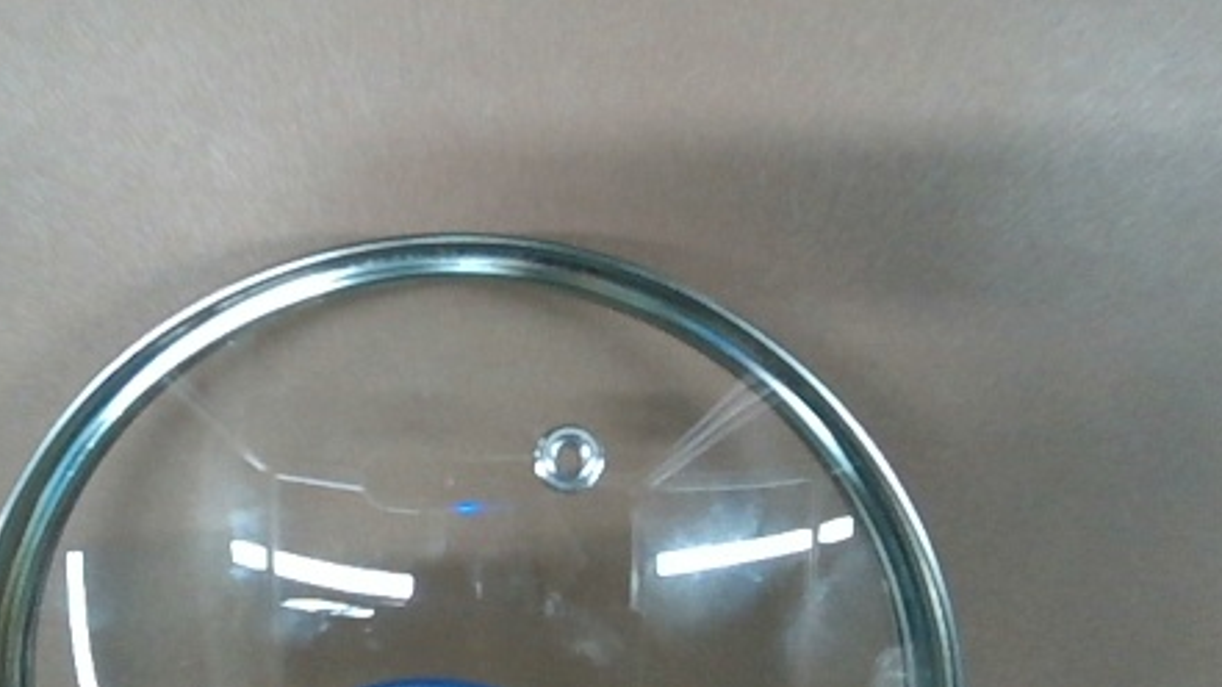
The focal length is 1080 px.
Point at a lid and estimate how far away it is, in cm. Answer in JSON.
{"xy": [491, 458], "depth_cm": 20.9}
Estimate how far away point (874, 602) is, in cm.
21.2
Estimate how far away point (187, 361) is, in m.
0.202
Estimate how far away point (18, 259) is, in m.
0.207
